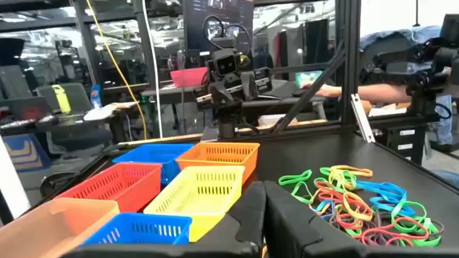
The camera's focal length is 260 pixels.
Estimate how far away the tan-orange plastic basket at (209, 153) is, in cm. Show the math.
Physical size ≈ 15.7 cm
Edges: (190, 149), (256, 164)
Size in the image = √((256 − 190)² + (164 − 149)²) = 68 px
Distance = focal length × physical size ÷ size in the image = 260 × 15.7 ÷ 68 = 60.0 cm
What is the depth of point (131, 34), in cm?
334.2
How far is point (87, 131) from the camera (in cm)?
283.6
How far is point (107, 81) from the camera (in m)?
3.434
